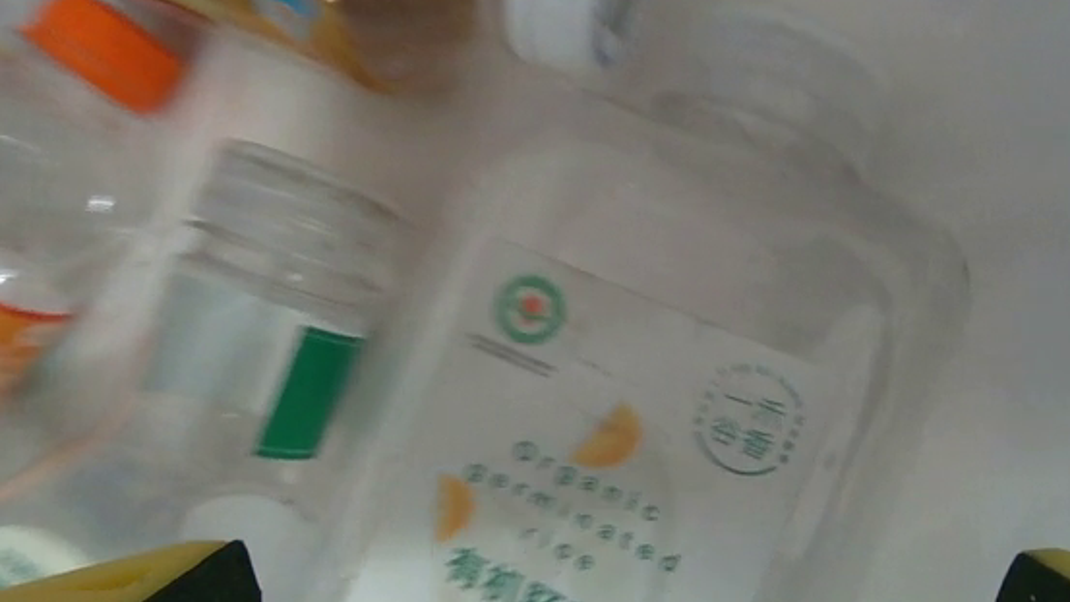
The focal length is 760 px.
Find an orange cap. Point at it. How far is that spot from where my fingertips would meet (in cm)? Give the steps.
Where the fingertips would meet: at (626, 583), depth ≈ 9.4 cm
Orange cap: at (95, 43), depth ≈ 17.6 cm
Forward = object depth − fingertip depth = 17.6 − 9.4 = 8.2 cm
Right of the fingertips ≈ -12.3 cm
Down from the fingertips ≈ -9.6 cm
Distance = √(forward² + right² + down²) = √(8.2² + (-12.3)² + (-9.6)²) = 17.6 cm
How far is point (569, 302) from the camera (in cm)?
12.3
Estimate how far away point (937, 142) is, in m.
0.163
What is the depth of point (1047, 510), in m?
0.152
